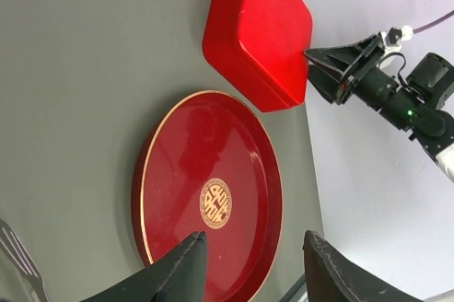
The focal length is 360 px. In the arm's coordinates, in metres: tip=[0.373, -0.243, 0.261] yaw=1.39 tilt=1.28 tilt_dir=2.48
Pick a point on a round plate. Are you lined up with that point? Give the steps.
Round plate: at (207, 177)
Going straight down, the gripper lands at: (1, 243)
Offset right in the image ≈ 0.242 m
Offset up in the image ≈ 0.091 m
Image right, in the arm's axes = (cos(yaw), sin(yaw)) = (cos(1.39), sin(1.39)) = (0.180, 0.984)
Image up, in the arm's axes = (-sin(yaw), cos(yaw)) = (-0.984, 0.180)
Move = offset right * image right + offset up * image up = 0.242 * (0.180, 0.984) + 0.091 * (-0.984, 0.180) = (-0.046, 0.255) m
Goal = tip + move = (0.373, -0.243) + (-0.046, 0.255) = (0.327, 0.012) m
Length of the move = sqrt((-0.046)^2 + 0.255^2) = 0.259 m
Lined up (within 0.02 m)? 0.259 >= 0.02, so no
